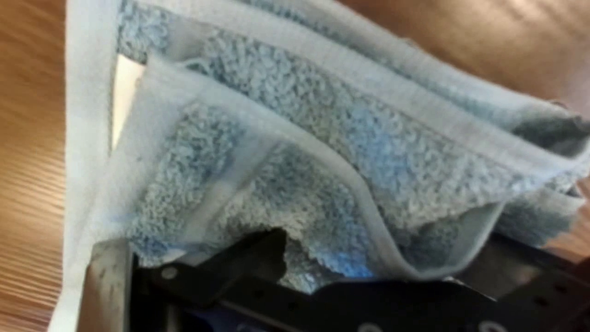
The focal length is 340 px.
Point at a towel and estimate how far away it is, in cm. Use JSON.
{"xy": [306, 129], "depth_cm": 10.8}
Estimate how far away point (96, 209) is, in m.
0.117
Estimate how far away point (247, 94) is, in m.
0.104
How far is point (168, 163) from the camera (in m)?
0.110
